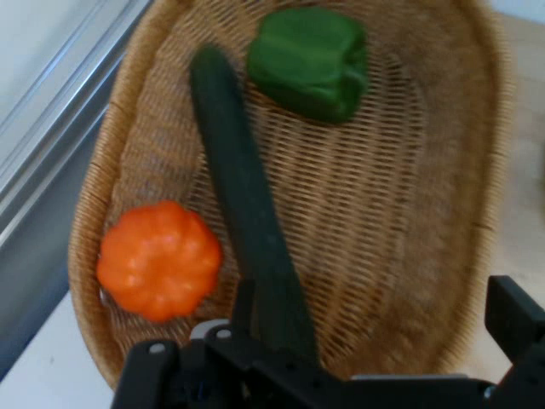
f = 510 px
what is distance between the spot at pixel column 95, row 345 and the pumpkin @ column 159, row 259
In centimetres, please. Roughly is fine. Just the number. If it isn't there, say can't see it. 7
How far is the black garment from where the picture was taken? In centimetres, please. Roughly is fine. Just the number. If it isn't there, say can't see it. can't see it
How far is the spot at pixel column 251, row 209 from the cucumber @ column 243, row 199? In centimetres, please. Roughly is fine. Just the number. If it isn't there, say can't see it. 1
Depth reading at the pepper? In centimetres, please. Roughly is fine. Just the number. If it isn't there, say can't see it. 34
how far is it the spot at pixel column 311, row 76 to the spot at pixel column 452, row 297
In centimetres, please. Roughly is fine. Just the number. 17
